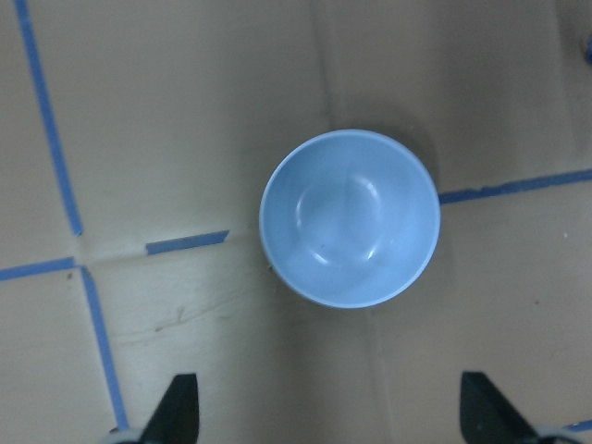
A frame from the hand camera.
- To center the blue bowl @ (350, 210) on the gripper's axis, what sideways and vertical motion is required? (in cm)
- 3.2 centimetres to the right / 4.7 centimetres up.
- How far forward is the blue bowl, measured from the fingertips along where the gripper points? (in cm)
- 21.2 centimetres.
